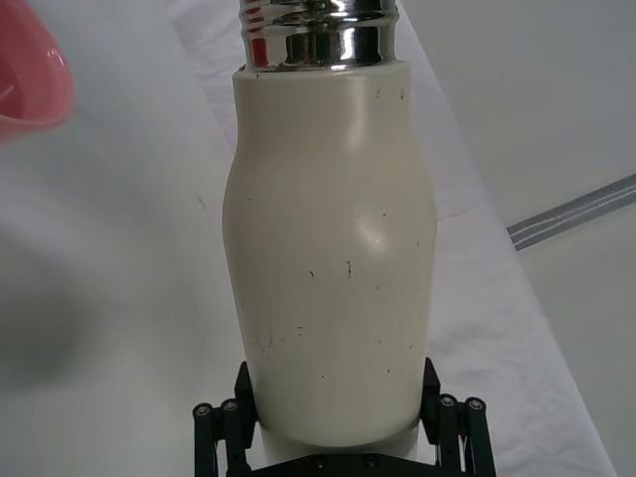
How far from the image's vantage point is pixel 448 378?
600 millimetres

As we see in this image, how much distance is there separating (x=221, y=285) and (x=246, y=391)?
0.715 feet

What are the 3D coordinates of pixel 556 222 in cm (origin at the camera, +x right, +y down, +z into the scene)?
(42.9, -4.1, 71.0)

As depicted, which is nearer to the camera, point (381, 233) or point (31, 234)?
point (381, 233)

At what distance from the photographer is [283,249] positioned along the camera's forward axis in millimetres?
110

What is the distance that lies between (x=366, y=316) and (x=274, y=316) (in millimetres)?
28

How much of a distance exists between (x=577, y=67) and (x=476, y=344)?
0.500 m

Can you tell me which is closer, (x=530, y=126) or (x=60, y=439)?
(x=60, y=439)

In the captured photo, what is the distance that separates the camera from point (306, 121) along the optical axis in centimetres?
9.9

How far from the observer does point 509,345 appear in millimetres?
576

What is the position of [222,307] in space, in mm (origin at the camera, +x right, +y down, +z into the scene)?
(-88, 56, 347)

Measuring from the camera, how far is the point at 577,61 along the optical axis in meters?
0.656

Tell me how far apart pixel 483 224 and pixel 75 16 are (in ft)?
1.712

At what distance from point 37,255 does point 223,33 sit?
505 mm

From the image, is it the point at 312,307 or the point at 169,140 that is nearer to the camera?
the point at 312,307

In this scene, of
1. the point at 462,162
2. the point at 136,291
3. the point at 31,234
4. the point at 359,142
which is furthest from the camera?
the point at 462,162

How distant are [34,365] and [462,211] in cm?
51.6

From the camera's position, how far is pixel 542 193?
2.307 ft

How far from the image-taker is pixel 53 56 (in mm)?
135

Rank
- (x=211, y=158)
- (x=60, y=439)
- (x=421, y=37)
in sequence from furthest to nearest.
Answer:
(x=421, y=37)
(x=211, y=158)
(x=60, y=439)

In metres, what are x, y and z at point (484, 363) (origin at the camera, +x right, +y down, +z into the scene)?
(0.246, 0.178, 0.586)

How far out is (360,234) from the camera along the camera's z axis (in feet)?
0.353

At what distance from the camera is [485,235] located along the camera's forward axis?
557 millimetres
